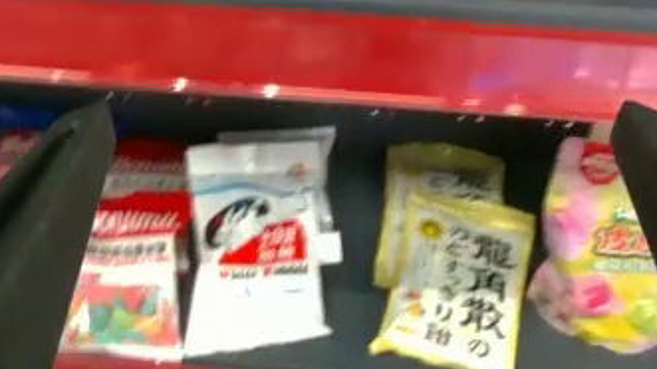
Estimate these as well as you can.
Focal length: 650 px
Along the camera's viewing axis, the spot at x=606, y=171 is 55.8 centimeters out.
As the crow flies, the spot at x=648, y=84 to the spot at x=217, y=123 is 57.3 centimeters.
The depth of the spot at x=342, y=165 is 77.6 centimeters.
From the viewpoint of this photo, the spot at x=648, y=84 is 29.5 centimeters away.
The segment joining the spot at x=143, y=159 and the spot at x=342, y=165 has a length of 23.4 centimeters.
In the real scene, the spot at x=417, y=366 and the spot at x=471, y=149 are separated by 27.4 centimeters, point to point.
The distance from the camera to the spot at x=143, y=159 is 77.2 centimeters.
